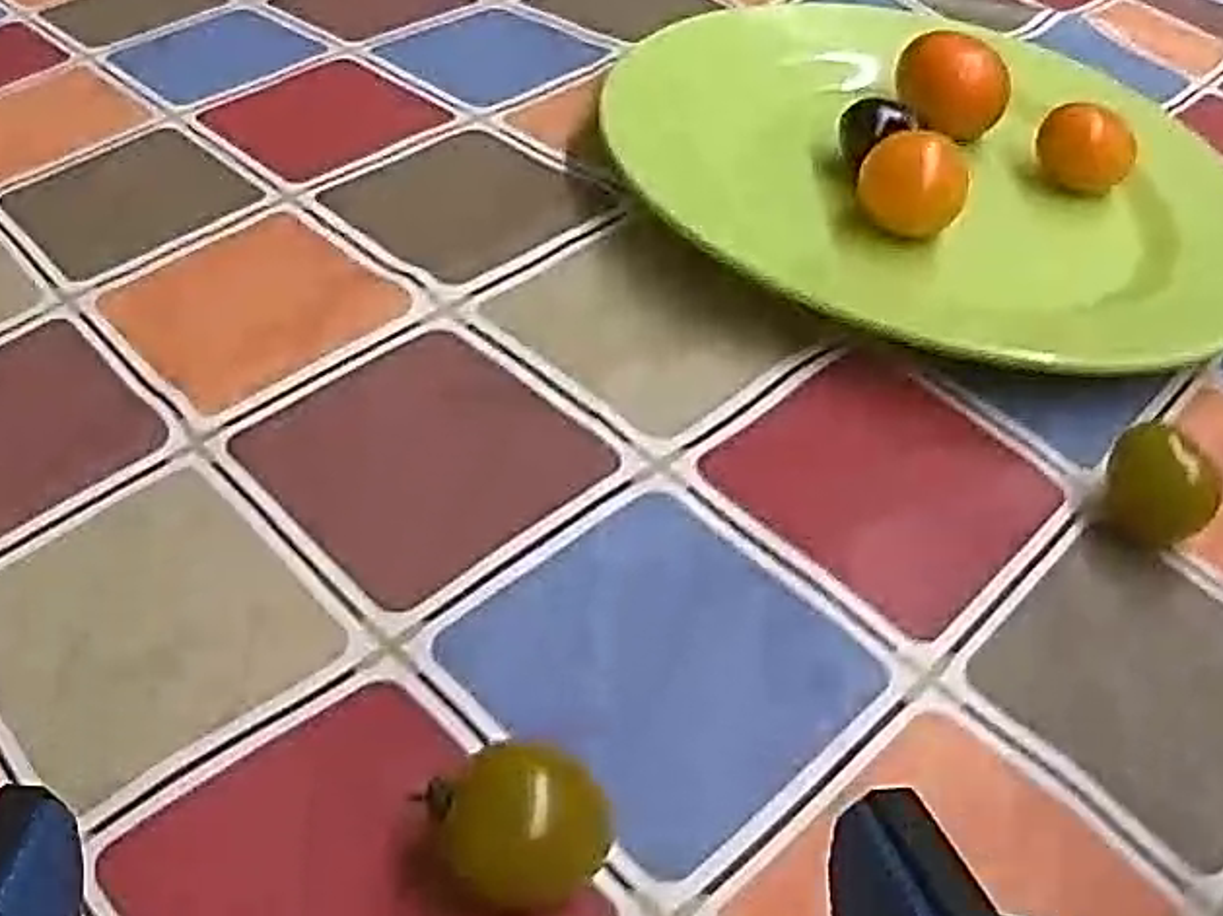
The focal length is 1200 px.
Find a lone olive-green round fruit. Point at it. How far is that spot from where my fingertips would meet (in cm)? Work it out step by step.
Where the fingertips would meet: pixel (454, 802), depth ≈ 13.1 cm
Lone olive-green round fruit: pixel (520, 823), depth ≈ 18.2 cm
Forward = object depth - fingertip depth = 18.2 - 13.1 = 5.1 cm
Right of the fingertips ≈ 1.0 cm
Down from the fingertips ≈ 1.7 cm
Straight-line distance = √(forward² + right² + down²) = √(5.1² + 1.0² + 1.7²) = 5.5 cm
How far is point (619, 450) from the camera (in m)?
0.270
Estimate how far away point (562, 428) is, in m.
0.276
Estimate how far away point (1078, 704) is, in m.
0.215
